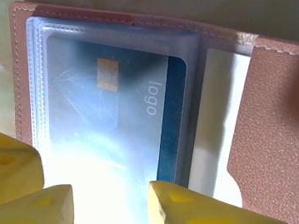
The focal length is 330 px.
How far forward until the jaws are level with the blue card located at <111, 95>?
about 2.8 centimeters
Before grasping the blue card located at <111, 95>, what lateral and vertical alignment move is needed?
0.1 centimeters right; 1.8 centimeters up
